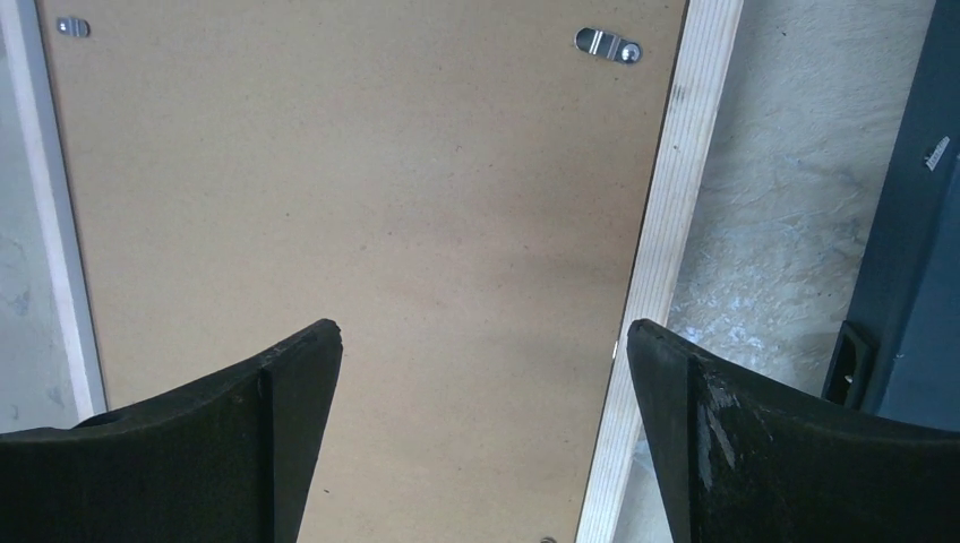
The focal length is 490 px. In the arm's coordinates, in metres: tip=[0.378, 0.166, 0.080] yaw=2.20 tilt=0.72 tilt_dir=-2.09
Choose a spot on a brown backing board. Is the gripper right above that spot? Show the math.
Brown backing board: pixel (361, 163)
Going straight down, the gripper lands at: (538, 279)
Offset right in the image ~ -0.081 m
Offset up in the image ~ 0.048 m
Image right, in the arm's axes = (cos(yaw), sin(yaw)) = (cos(2.20), sin(2.20)) = (-0.589, 0.808)
Image up, in the arm's axes = (-sin(yaw), cos(yaw)) = (-0.808, -0.589)
Move = offset right * image right + offset up * image up = -0.081 * (-0.589, 0.808) + 0.048 * (-0.808, -0.589) = (0.009, -0.094) m
Goal = tip + move = (0.378, 0.166) + (0.009, -0.094) = (0.387, 0.072) m
Distance to move = sqrt(0.009**2 + (-0.094)**2) = 0.094 m
Lined up (within 0.02 m)? 0.094 >= 0.02, so no
